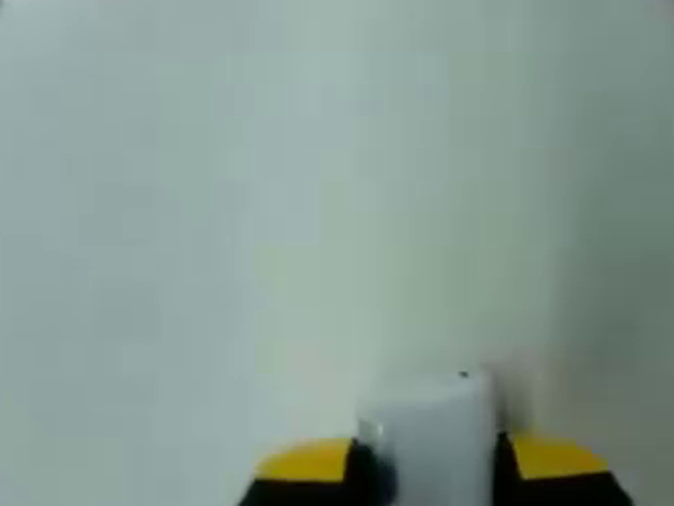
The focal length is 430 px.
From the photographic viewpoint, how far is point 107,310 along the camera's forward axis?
172mm

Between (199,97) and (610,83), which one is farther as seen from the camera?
(199,97)

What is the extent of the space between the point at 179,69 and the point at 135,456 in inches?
6.93

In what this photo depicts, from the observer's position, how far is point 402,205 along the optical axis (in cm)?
13.8

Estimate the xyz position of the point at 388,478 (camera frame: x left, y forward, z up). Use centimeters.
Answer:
(-1.0, 9.3, -5.6)

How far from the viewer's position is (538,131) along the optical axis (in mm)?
127

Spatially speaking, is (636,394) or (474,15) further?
(474,15)

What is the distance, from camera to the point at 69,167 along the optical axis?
19.2 cm

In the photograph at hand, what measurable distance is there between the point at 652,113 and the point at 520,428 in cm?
12.2

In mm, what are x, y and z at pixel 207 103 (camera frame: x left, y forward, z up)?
(57, 167, 62)

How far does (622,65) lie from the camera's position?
11.9cm

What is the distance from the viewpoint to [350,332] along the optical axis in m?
0.139

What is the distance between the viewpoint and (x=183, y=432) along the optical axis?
0.155m

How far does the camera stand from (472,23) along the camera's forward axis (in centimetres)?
13.8

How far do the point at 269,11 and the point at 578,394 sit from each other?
0.640ft

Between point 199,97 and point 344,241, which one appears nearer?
point 344,241

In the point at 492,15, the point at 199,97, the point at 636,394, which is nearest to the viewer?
the point at 636,394

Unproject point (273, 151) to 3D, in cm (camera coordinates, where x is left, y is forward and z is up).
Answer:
(2.4, 15.4, 3.7)

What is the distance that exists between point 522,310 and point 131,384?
0.162 meters

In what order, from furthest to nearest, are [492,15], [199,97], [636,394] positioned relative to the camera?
[199,97]
[492,15]
[636,394]

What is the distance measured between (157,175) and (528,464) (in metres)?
0.171

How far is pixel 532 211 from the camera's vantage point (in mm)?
125

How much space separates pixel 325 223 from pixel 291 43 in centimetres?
7.8
